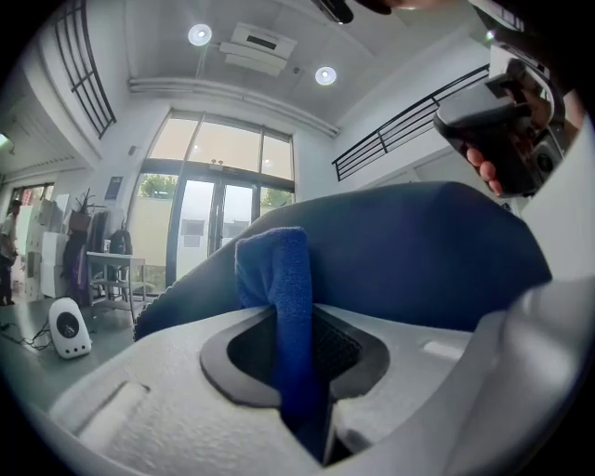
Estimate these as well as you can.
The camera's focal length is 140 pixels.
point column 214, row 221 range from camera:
244 centimetres
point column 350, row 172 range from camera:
345 centimetres
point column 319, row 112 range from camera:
337 centimetres
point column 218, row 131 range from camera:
272 centimetres
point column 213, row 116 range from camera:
266 centimetres
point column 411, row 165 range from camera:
203 centimetres
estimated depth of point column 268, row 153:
328 centimetres
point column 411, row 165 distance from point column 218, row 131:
430 centimetres
